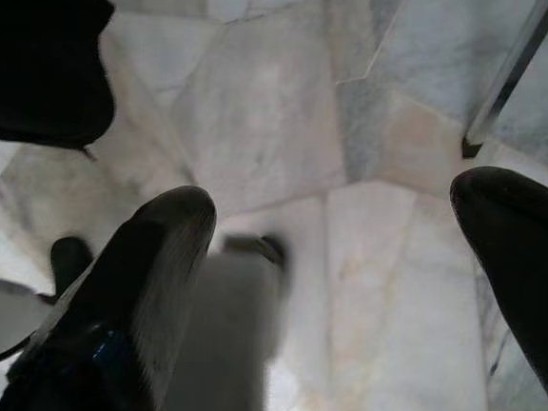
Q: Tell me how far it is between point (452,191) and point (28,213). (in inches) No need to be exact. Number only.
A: 29
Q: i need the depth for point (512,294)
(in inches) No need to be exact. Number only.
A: 3
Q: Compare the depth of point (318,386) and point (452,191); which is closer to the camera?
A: point (452,191)
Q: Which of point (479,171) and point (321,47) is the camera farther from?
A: point (321,47)
